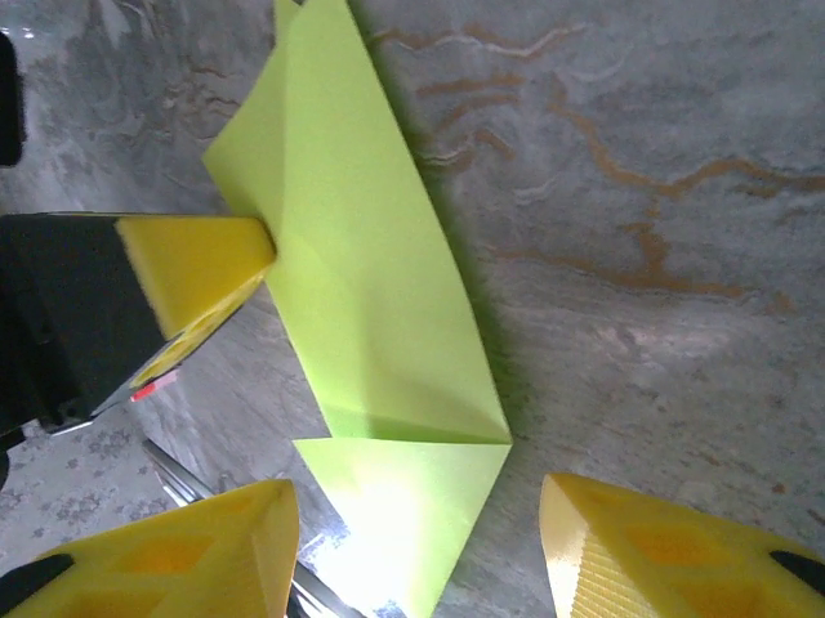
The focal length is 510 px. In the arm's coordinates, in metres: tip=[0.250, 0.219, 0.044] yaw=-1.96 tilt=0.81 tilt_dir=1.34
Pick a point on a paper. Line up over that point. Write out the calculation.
Paper: pixel (313, 160)
Spot straight below the gripper: (518, 417)
Gap right in the picture ≈ -0.061 m
Gap up in the picture ≈ 0.046 m
Picture right, in the arm's axes = (cos(yaw), sin(yaw)) = (cos(-1.96), sin(-1.96)) = (-0.379, -0.925)
Picture up, in the arm's axes = (-sin(yaw), cos(yaw)) = (0.925, -0.379)
Move = gap right * picture right + gap up * picture up = -0.061 * (-0.379, -0.925) + 0.046 * (0.925, -0.379) = (0.066, 0.039) m
Target = tip + move = (0.250, 0.219) + (0.066, 0.039) = (0.316, 0.258) m
Length of the move = sqrt(0.066^2 + 0.039^2) = 0.077 m
Lined up already (within 0.02 m)? 0.077 >= 0.02, so no
